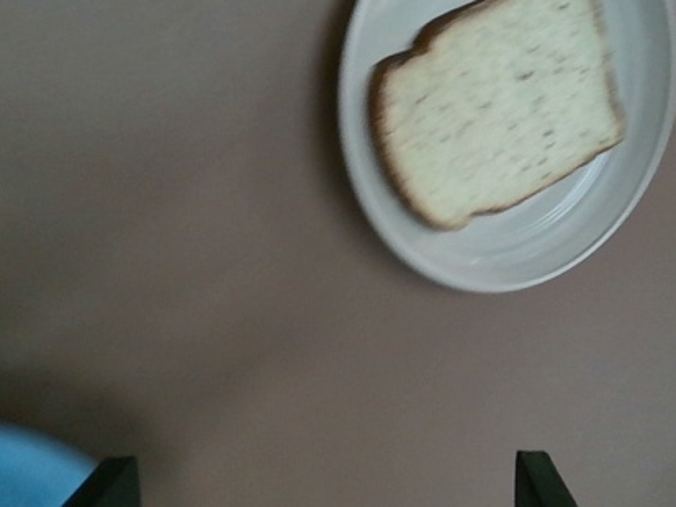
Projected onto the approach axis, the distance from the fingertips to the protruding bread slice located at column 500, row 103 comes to 16.4 cm.
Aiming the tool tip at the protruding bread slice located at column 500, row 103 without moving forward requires 7.4 cm right and 11.0 cm up.
